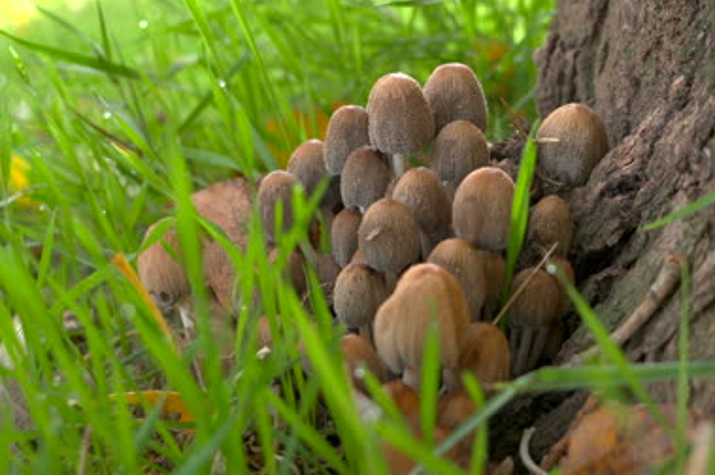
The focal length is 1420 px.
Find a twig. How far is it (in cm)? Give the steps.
Pixel: (642, 308)
Opposite edges: (576, 364), (681, 257)
Size in the image = sqrt((681 - 576)^2 + (364 - 257)^2) = 150 px
Real size ≈ 3.8 cm
Depth = focal length * real size / size in the image = 1420 * 3.8 / 150 = 36.0 cm
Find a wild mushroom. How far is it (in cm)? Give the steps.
Pixel: (415, 317)
Opposite edges: (408, 383), (434, 266)
Size in the image = sqrt((434 - 408)^2 + (383 - 266)^2) = 120 px
Real size ≈ 2.9 cm
Depth = focal length * real size / size in the image = 1420 * 2.9 / 120 = 34.3 cm
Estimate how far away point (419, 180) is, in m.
0.416
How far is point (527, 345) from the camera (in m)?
0.404
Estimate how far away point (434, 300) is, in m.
0.341
